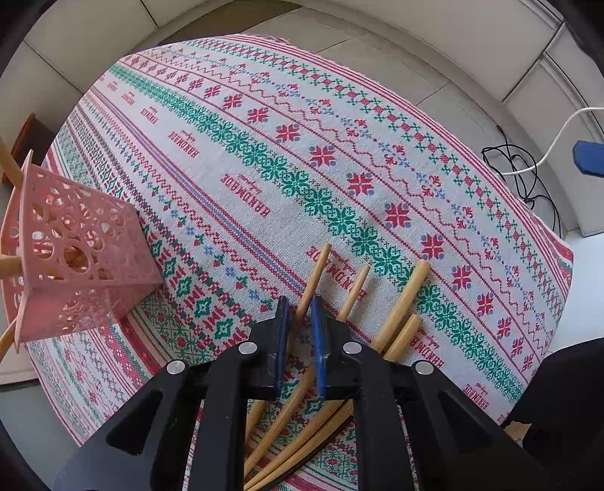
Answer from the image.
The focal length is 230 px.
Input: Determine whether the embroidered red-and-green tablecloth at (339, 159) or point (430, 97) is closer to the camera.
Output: The embroidered red-and-green tablecloth at (339, 159).
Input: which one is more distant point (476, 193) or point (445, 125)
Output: Point (445, 125).
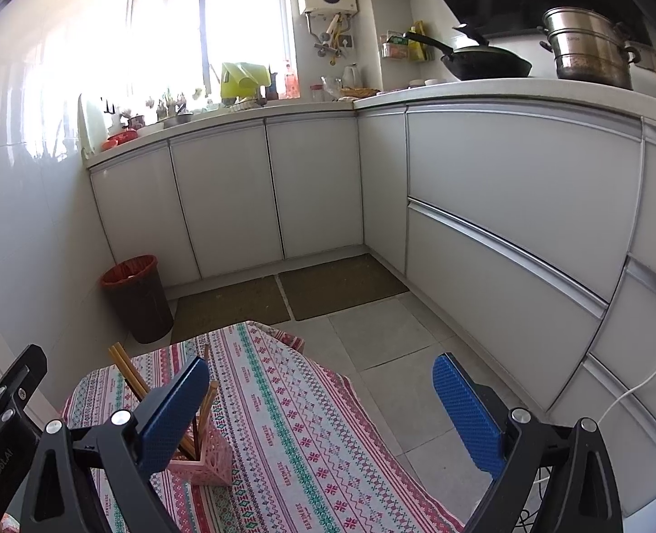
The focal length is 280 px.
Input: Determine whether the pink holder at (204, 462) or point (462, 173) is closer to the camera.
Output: The pink holder at (204, 462).
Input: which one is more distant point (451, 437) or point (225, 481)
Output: Point (451, 437).
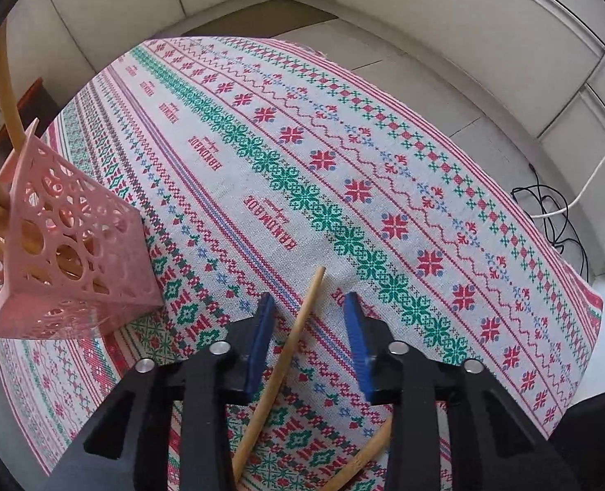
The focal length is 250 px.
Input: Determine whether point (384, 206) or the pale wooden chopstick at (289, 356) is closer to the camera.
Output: The pale wooden chopstick at (289, 356).
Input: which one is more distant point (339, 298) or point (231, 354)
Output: Point (339, 298).
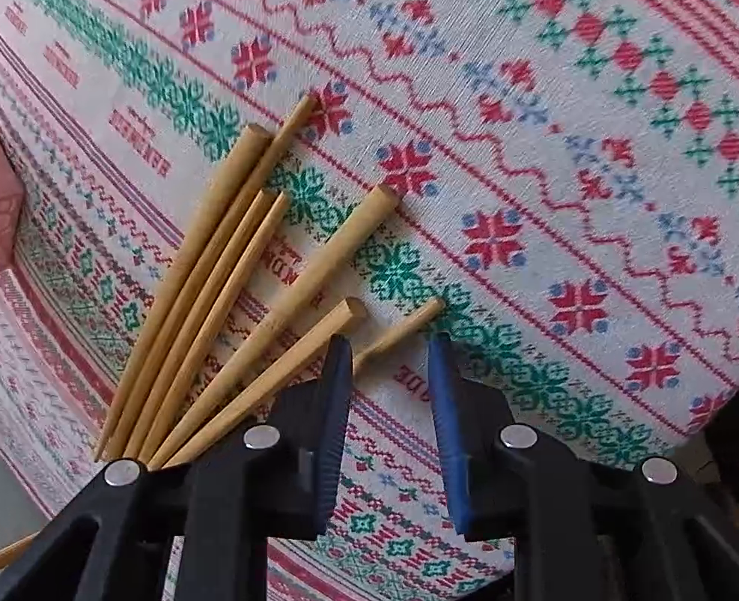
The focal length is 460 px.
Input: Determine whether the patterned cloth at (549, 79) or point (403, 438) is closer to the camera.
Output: The patterned cloth at (549, 79).
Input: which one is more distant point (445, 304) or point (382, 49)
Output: Point (445, 304).
